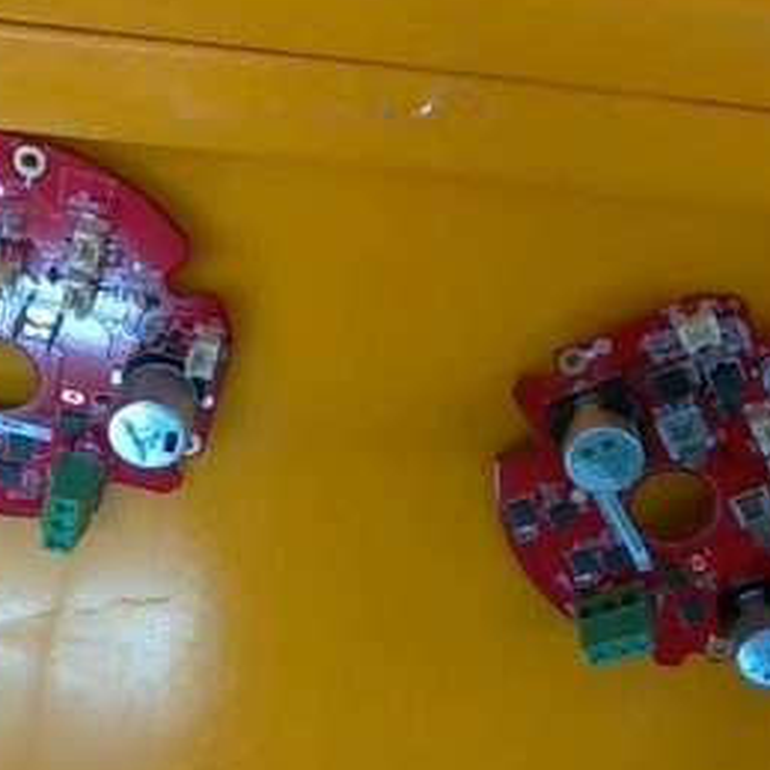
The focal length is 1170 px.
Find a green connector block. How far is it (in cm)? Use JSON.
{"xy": [72, 492], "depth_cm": 24.5}
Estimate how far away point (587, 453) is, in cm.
23.5
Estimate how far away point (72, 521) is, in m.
0.245
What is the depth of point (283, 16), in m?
0.163
